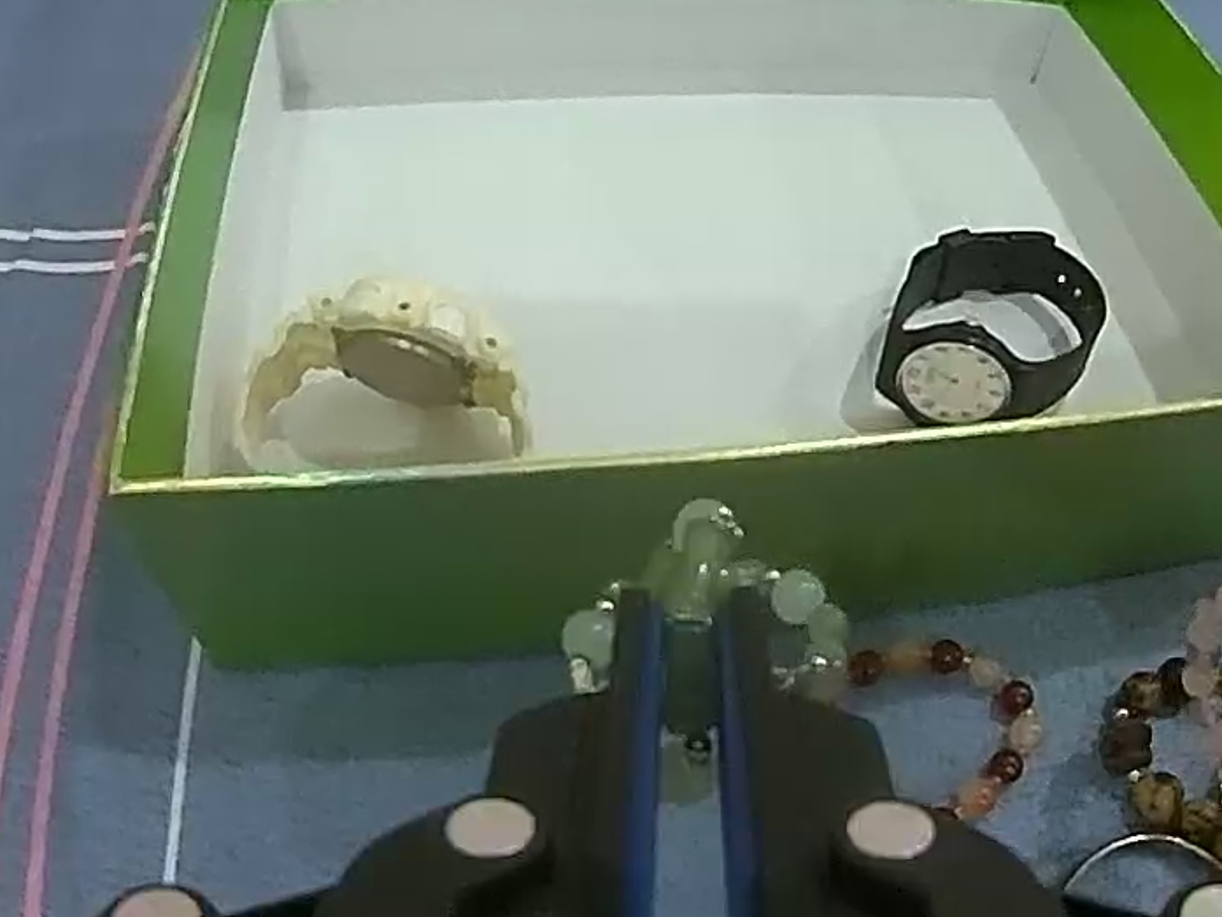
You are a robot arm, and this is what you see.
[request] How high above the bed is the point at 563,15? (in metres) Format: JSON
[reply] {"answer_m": 0.030}
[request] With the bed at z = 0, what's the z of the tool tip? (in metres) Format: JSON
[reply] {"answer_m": 0.092}
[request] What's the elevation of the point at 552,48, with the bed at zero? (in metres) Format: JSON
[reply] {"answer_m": 0.018}
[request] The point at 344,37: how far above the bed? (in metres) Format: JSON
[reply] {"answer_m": 0.025}
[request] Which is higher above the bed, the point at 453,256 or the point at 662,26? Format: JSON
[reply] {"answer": "point at 662,26"}
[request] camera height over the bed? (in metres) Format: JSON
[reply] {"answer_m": 0.213}
